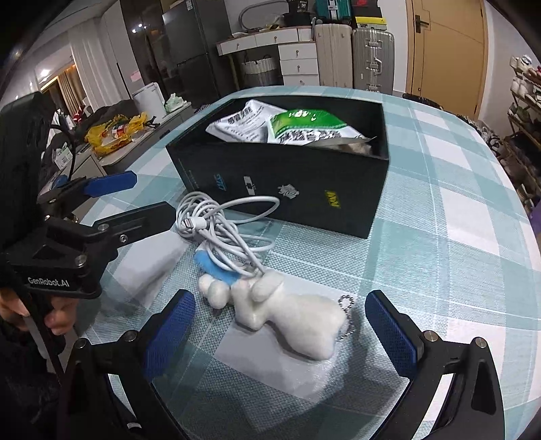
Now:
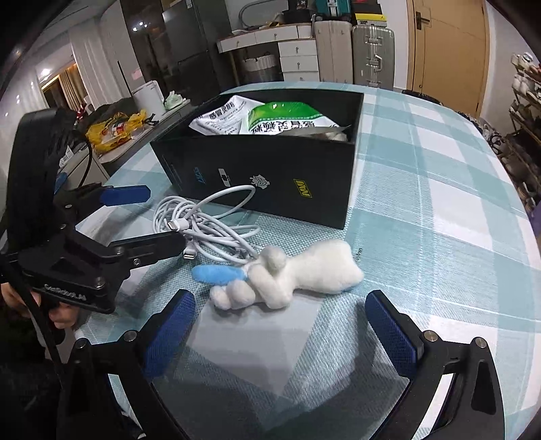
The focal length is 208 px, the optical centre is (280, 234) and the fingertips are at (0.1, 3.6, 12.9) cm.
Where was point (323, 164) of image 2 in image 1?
[357, 177]
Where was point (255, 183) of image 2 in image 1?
[283, 193]
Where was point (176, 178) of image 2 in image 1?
[193, 184]
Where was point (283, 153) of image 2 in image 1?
[314, 164]
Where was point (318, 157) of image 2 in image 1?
[351, 169]
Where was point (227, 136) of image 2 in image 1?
[254, 144]
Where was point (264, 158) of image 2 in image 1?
[295, 168]
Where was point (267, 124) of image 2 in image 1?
[295, 133]
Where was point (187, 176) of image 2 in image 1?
[206, 183]
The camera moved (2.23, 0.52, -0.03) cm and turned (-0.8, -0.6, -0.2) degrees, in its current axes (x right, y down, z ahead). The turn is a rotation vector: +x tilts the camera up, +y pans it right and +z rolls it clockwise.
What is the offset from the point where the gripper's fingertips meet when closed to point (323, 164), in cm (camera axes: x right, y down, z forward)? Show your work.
In image 1: (357, 177)
Lens distortion: too large to triangulate
Estimated depth ≈ 11.6 cm
Right of the camera ≈ 2.5 cm
Down from the camera ≈ -4.1 cm
Offset = (right, down, depth) − fingertips = (2.5, -4.1, 11.6) − (0.1, 3.6, 12.9) = (2.4, -7.7, -1.3) cm
Would closing now pinch that exact spot? no
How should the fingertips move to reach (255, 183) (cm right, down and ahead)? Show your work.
In image 1: (283, 193)
Lens distortion: small
With the camera's turn undone = (283, 193) rotated by (0.8, 0.6, 0.2) degrees = (285, 190)
Parallax in x = 285 − 255 = 30 px
Pixels from centre = 285 − 280 = 5 px
Depth = (focal length × move right − pixels from centre × move ahead) ÷ parallax = (208 × 2.23 − 5 × (-0.03)) ÷ 30 = (463.84 − (-0.15)) ÷ 30 = 463.99 ÷ 30 = 15.5 cm
Right of the camera = (x − centre x) × depth ÷ focal length = (255 − 280) × 15.5 ÷ 208 = -1.9 cm
Down from the camera = (y − centre y) × depth ÷ focal length = (183 − 234) × 15.5 ÷ 208 = -3.8 cm
Offset = (right, down, depth) − fingertips = (-1.9, -3.8, 15.5) − (0.1, 3.6, 12.9) = (-2.0, -7.4, 2.6) cm
Would closing now pinch that exact spot? no
